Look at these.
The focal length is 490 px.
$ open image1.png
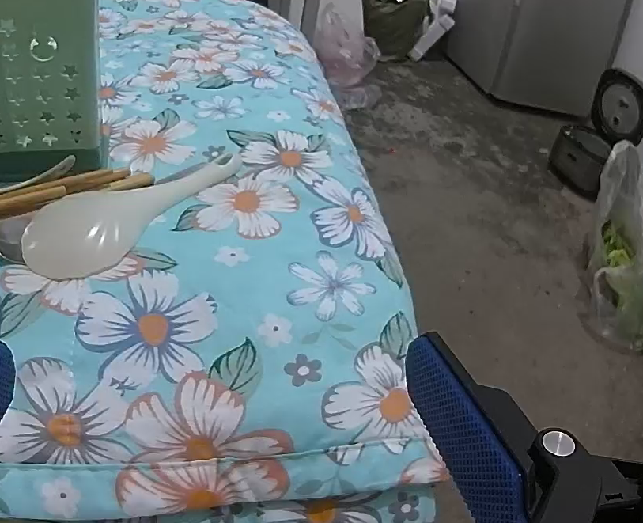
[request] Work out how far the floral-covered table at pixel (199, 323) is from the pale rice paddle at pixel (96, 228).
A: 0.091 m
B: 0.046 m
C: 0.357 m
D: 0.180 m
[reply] A
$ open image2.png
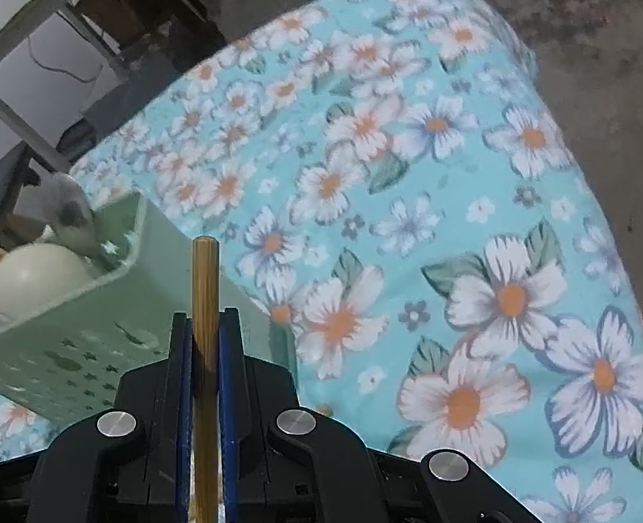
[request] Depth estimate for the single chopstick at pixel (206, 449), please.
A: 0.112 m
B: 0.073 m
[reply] A
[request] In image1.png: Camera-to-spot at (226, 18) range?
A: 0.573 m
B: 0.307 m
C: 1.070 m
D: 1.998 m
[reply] A
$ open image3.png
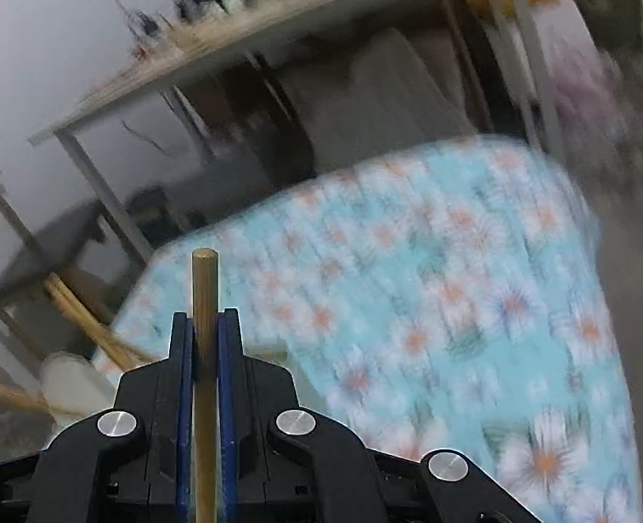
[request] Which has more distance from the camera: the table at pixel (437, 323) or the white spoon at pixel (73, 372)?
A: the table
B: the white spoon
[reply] A
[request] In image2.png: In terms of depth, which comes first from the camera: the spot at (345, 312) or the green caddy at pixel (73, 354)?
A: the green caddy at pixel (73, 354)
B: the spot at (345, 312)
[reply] A
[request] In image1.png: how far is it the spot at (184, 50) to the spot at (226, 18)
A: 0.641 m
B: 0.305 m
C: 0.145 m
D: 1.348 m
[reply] C
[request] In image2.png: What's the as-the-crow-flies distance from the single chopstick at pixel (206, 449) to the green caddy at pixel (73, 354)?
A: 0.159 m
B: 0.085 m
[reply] A
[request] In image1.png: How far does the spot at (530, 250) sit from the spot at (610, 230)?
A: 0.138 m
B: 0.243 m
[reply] B
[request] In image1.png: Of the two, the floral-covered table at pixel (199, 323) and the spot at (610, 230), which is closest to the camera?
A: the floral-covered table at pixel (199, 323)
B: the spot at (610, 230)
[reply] A
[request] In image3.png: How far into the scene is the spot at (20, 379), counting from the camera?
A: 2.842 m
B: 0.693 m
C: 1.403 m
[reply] C
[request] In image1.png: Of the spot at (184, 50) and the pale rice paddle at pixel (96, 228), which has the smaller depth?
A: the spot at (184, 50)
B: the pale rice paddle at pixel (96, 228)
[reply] B
